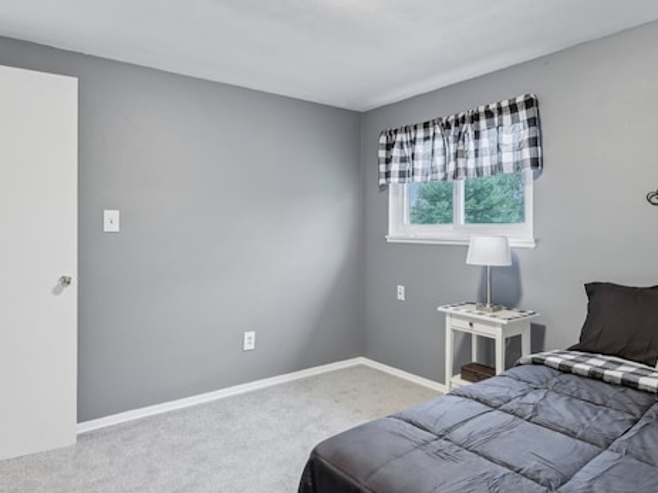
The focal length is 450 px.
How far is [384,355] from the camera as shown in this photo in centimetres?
398

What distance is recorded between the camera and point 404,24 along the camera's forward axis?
7.83 feet

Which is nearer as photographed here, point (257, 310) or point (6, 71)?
point (6, 71)

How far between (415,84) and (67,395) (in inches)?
121

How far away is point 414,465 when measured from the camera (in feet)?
4.17

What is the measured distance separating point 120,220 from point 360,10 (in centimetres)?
190

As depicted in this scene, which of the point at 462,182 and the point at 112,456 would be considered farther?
the point at 462,182

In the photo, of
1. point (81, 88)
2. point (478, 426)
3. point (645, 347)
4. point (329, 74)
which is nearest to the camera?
point (478, 426)

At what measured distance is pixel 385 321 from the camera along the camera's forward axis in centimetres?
396

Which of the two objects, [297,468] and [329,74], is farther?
[329,74]

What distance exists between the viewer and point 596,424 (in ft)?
5.11

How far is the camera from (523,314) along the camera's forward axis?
285 centimetres

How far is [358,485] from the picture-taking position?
1.25 m

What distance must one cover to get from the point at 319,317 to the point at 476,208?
5.11ft

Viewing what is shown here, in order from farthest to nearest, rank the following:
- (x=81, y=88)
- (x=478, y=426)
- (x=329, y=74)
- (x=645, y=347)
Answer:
(x=329, y=74) → (x=81, y=88) → (x=645, y=347) → (x=478, y=426)

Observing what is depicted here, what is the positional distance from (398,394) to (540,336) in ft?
3.56

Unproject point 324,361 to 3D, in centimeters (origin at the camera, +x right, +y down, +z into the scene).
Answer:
(-4, 99, 394)

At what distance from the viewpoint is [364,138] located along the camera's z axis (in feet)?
13.5

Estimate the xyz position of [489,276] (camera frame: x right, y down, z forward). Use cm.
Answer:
(105, 19, 305)

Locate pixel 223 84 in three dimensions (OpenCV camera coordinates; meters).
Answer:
(-0.77, -1.18, 3.24)

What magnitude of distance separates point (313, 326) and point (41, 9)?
2.83 metres

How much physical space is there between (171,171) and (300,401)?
6.07ft

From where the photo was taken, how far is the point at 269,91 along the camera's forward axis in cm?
348
